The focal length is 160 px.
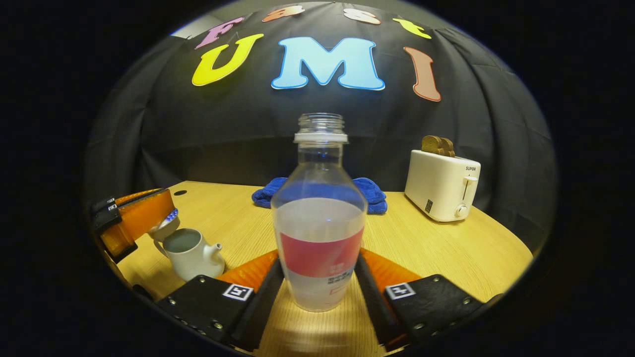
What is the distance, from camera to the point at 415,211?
33.5cm

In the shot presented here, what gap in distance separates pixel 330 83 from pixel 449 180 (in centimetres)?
41.8

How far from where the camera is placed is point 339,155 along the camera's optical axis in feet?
0.289

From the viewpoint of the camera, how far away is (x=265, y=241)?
23.1cm

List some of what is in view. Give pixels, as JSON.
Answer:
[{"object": "teapot", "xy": [188, 253]}]

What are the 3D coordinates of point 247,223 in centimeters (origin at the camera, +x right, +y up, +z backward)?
(-14.0, -9.2, -27.8)

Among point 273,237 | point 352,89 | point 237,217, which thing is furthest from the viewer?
point 352,89

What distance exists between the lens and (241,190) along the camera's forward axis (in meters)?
0.466

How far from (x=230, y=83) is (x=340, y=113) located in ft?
1.287

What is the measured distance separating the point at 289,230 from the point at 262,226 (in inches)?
8.90

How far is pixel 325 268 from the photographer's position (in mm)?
80

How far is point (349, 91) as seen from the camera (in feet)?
1.260

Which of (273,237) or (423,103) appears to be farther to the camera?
(423,103)

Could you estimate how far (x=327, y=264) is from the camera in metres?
0.079

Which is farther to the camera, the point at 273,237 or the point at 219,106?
the point at 219,106

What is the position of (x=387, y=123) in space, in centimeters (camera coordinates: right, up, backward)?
(20.6, 20.1, -41.5)

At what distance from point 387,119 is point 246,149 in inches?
17.51

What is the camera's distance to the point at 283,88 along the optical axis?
37.7cm
